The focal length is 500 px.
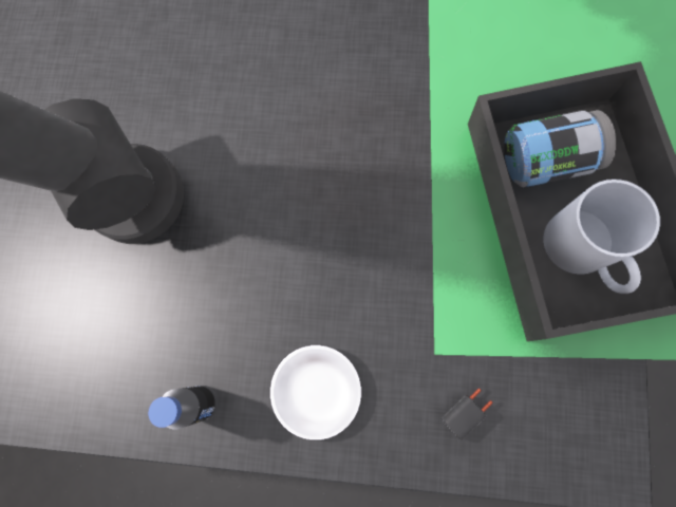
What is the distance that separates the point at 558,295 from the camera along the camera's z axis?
2.048 feet

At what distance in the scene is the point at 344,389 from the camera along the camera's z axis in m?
0.617

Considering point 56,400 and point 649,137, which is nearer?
point 649,137

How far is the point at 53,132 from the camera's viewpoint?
0.484 meters

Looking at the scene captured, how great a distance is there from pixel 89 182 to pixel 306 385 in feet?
1.119

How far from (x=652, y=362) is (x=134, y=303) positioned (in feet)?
4.738

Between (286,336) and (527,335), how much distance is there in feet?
0.981

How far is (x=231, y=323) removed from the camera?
2.133 feet

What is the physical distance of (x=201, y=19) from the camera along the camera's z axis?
75.1 cm

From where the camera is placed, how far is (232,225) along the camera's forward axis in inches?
26.72

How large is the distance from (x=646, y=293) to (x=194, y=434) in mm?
588

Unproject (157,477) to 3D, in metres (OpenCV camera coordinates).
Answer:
(-0.535, 0.667, 1.483)

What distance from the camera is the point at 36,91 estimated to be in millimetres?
746

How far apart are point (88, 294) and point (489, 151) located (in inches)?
21.90

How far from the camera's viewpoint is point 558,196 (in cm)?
65.1

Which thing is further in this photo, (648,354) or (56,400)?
(56,400)

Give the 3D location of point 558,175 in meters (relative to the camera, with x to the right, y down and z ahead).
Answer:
(0.268, -0.094, 0.607)

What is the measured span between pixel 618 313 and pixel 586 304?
1.50 inches

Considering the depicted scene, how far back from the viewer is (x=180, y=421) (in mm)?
532

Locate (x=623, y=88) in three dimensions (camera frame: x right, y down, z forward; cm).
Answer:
(36.4, -21.1, 63.6)
